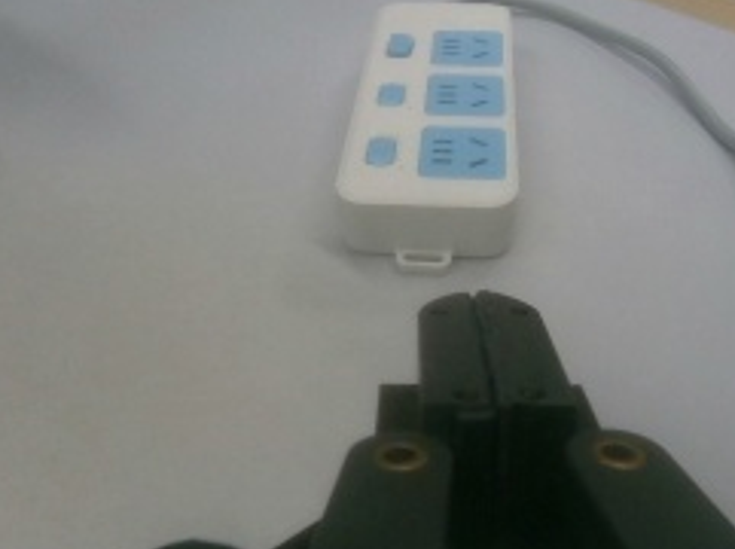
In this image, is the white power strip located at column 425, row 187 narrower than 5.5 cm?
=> no
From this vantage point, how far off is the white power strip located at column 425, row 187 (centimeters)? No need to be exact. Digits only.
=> 26
